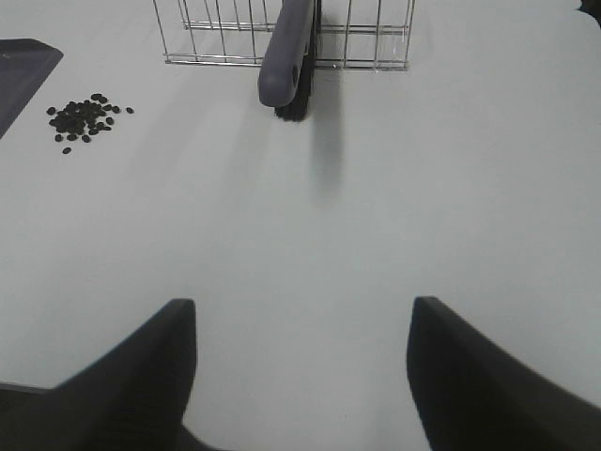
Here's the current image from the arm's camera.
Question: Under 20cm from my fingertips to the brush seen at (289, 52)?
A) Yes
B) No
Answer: B) No

